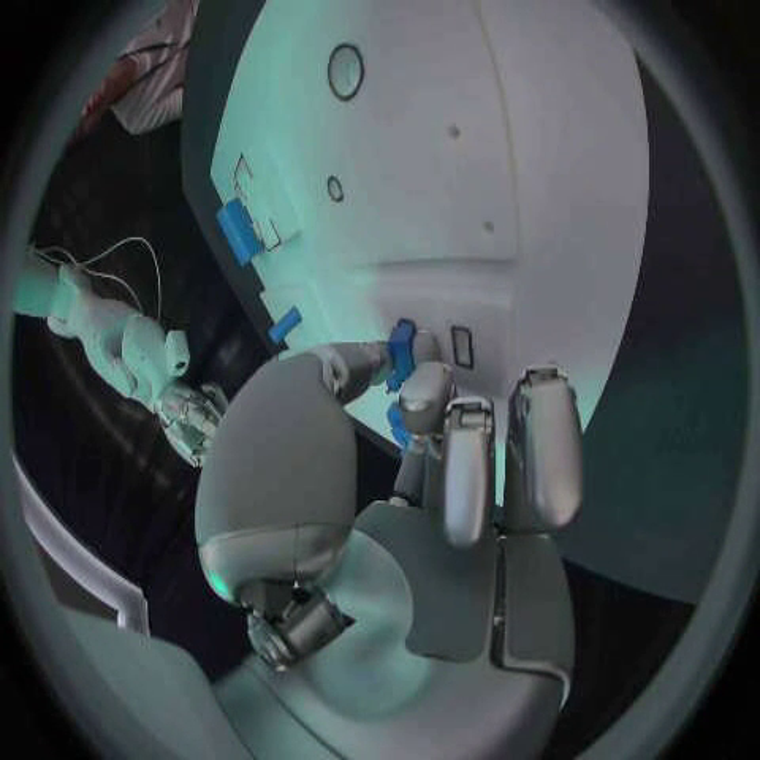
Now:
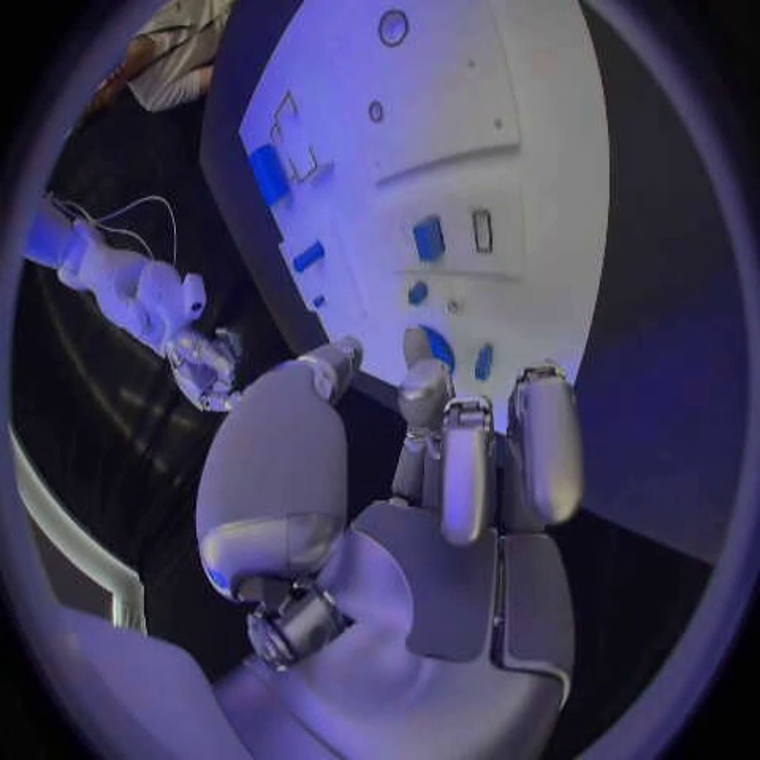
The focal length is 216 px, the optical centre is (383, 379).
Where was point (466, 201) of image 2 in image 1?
[444, 313]
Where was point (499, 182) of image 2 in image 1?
[485, 299]
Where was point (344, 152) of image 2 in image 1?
[309, 227]
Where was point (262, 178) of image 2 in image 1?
[232, 239]
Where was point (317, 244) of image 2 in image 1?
[294, 310]
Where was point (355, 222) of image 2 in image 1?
[328, 299]
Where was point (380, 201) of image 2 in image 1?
[351, 288]
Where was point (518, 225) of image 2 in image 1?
[505, 348]
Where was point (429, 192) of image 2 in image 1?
[403, 293]
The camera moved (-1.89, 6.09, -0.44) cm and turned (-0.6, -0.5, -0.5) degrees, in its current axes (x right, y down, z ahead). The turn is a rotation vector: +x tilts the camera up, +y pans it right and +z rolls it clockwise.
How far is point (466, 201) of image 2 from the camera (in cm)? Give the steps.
Same point in image 1: (444, 313)
Lens distortion: too large to triangulate
Depth by eye ≈ 11.2 cm
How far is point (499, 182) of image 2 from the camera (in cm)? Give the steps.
Same point in image 1: (485, 299)
Lens distortion: too large to triangulate
Depth by eye ≈ 9.3 cm
